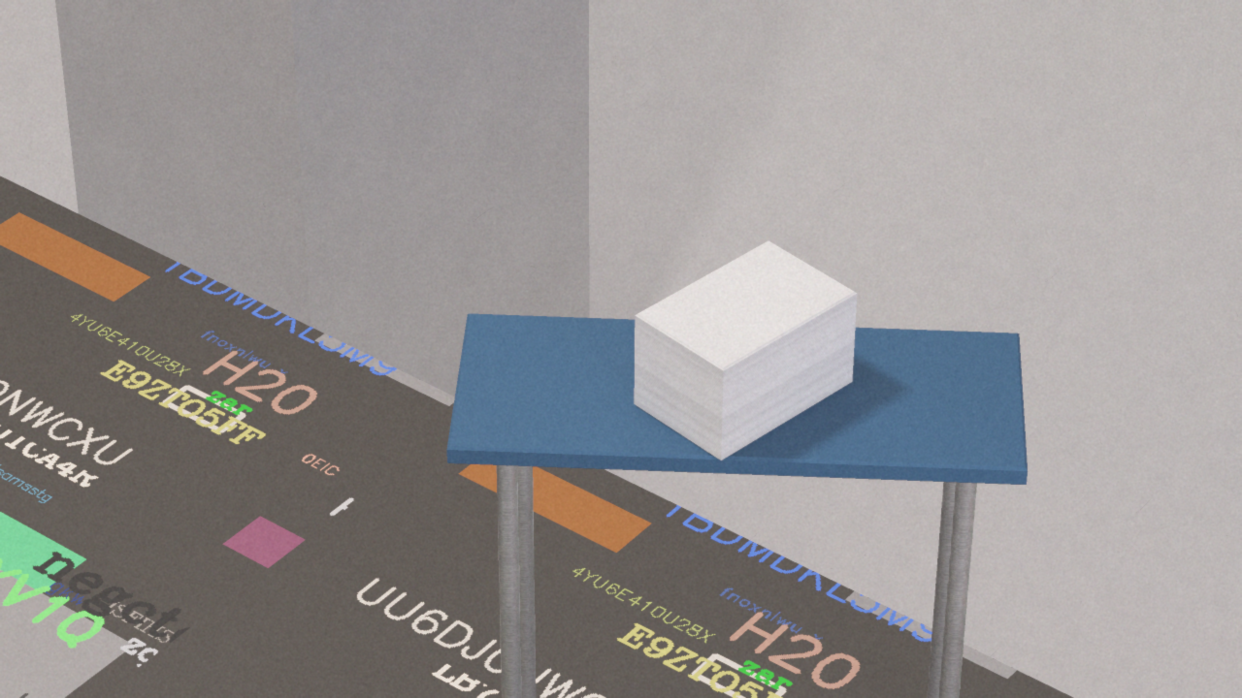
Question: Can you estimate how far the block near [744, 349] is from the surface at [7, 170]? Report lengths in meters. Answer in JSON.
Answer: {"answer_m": 1.81}

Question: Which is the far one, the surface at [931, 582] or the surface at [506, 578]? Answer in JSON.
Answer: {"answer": "surface at [931, 582]"}

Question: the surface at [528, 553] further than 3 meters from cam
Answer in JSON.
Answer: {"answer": false}

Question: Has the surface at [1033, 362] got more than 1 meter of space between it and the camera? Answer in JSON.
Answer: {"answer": true}

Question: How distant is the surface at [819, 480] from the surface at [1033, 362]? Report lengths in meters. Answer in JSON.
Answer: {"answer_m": 0.23}

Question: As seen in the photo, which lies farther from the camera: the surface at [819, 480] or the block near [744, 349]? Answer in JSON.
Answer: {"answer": "surface at [819, 480]"}

